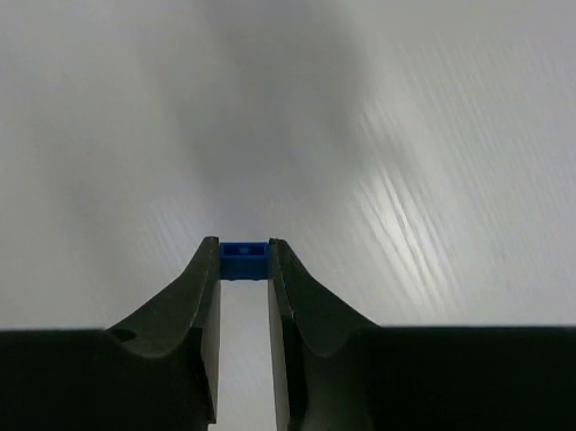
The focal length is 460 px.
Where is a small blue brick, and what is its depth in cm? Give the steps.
Location: (243, 261)
Edges: (243, 243), (244, 279)
Span in the image = sqrt((244 - 243)**2 + (279 - 243)**2) = 36 px
True span ~ 1.1 cm
Depth = focal length * true span / span in the image = 460 * 1.1 / 36 = 14.1 cm
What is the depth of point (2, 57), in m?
0.258
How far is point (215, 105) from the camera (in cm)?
24.5
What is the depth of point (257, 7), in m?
0.234
